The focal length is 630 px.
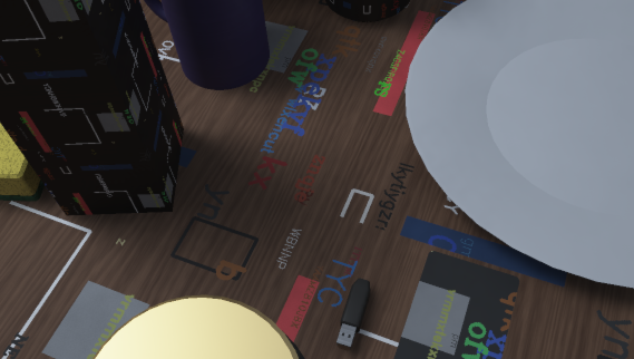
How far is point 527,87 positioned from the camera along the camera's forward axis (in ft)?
1.484

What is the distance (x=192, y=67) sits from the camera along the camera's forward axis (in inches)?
18.09

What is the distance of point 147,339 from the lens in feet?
0.752

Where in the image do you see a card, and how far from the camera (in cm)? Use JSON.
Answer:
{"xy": [455, 333], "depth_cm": 35.6}

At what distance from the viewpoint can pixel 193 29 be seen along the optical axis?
1.391 feet

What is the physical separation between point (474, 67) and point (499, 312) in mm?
184

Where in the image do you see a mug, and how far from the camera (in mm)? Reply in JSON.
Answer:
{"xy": [210, 7], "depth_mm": 407}

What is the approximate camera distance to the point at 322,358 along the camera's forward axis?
35.2 cm

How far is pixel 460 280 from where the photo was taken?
14.72 inches

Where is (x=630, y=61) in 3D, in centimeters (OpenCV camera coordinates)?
(22.5, -8.4, 46.1)

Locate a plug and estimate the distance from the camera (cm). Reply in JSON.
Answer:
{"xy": [353, 313], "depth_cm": 35.4}

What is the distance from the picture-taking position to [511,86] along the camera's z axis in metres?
0.454

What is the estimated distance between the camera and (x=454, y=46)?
1.524 ft

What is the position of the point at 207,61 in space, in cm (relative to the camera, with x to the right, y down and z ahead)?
(-7.8, -8.4, 44.7)

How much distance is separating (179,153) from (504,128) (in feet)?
0.731
